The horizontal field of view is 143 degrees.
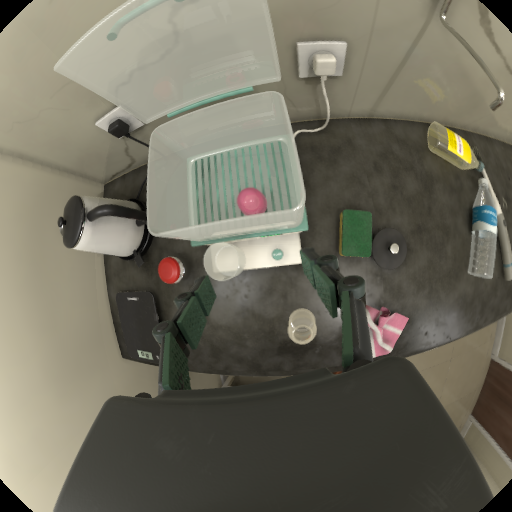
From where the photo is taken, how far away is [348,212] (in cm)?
37.9

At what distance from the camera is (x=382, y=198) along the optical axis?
1.281ft

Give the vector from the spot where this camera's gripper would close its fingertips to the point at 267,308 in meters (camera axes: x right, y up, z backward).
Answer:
(0.025, -0.095, -0.277)

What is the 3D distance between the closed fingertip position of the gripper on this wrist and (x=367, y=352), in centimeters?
11.3

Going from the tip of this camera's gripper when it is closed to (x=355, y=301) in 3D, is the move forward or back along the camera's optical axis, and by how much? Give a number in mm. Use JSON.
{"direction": "back", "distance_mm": 75}

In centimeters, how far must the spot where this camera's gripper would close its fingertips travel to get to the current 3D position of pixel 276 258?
25.5

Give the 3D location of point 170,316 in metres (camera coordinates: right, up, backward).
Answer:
(-0.229, -0.162, -0.499)

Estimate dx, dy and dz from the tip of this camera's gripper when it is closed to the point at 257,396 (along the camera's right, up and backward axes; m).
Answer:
(0.000, -0.011, 0.129)

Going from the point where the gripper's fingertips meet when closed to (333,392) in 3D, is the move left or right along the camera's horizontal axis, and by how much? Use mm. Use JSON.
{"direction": "right", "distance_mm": 16}

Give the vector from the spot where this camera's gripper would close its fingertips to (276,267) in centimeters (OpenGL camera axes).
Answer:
(4.4, -0.3, -27.3)

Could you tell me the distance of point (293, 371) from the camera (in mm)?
434

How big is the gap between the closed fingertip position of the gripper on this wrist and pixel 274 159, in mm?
285

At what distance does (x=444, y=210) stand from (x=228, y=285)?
58.0cm

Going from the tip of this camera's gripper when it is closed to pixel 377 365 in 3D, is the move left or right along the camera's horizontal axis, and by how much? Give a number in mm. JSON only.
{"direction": "right", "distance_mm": 28}

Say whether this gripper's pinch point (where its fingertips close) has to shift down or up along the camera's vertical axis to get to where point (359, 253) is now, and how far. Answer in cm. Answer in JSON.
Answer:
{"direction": "up", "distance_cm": 2.7}

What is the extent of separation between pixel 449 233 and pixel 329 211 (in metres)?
0.34

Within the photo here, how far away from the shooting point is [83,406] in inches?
12.86

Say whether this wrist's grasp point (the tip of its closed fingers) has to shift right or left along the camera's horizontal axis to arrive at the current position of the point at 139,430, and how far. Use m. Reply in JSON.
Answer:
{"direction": "left", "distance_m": 0.029}

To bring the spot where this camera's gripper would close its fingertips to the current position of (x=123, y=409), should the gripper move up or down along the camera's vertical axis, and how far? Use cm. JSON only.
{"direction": "down", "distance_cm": 2.1}

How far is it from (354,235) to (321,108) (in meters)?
0.30
